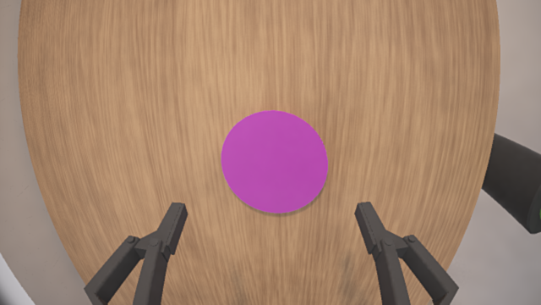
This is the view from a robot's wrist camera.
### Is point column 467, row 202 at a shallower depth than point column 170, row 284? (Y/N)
Y

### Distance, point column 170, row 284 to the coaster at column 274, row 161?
25.6 cm

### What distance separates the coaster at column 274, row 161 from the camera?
18.5 cm

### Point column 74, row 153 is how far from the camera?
24.4 cm

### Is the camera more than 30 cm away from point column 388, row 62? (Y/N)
N

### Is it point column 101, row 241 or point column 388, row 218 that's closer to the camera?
Point column 388, row 218

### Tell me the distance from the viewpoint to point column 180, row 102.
19.0 cm

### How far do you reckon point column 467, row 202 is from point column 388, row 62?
15.6 cm

